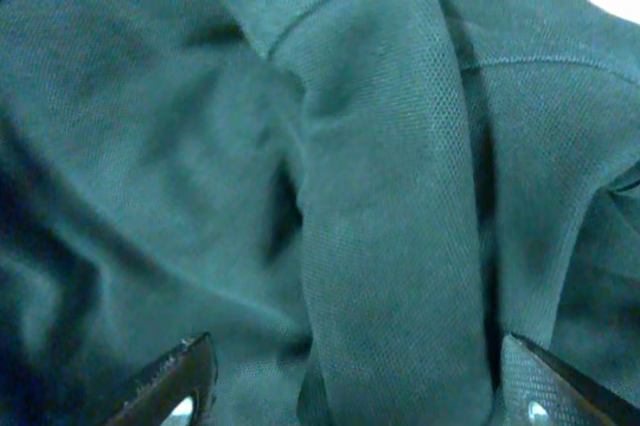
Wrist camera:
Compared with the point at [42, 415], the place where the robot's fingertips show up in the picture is higher.
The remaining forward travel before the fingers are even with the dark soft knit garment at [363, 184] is 1.0in.
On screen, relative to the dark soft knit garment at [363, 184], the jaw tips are lower.
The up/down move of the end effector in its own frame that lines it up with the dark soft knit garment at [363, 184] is 1.4in up.
